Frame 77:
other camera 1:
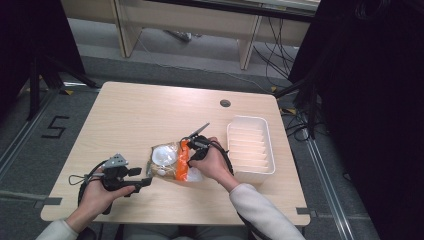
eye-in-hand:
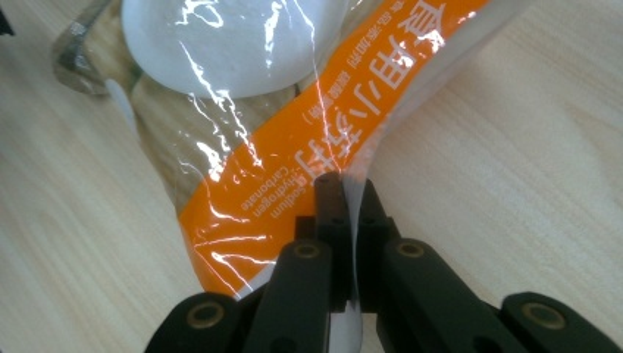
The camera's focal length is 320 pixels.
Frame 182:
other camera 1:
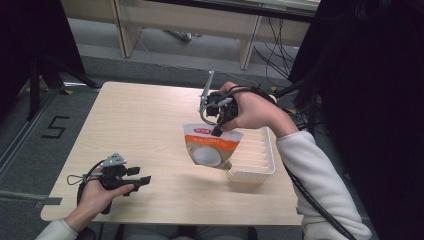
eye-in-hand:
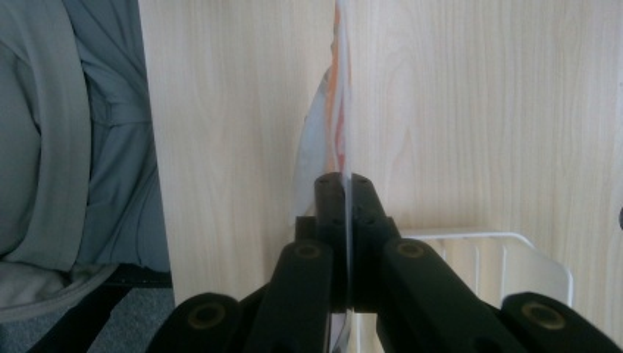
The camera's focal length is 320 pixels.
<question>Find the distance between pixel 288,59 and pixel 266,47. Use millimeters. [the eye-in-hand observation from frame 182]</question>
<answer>The actual distance between pixel 288,59 and pixel 266,47 is close to 24 mm.</answer>
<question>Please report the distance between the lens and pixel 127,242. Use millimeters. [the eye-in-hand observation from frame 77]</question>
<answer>The camera is separated from pixel 127,242 by 159 mm.</answer>
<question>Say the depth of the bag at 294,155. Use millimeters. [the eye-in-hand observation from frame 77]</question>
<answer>The range from the camera to the bag at 294,155 is 96 mm.</answer>
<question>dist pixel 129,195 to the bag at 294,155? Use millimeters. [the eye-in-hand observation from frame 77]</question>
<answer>The real-world distance between pixel 129,195 and the bag at 294,155 is approximately 110 mm.</answer>
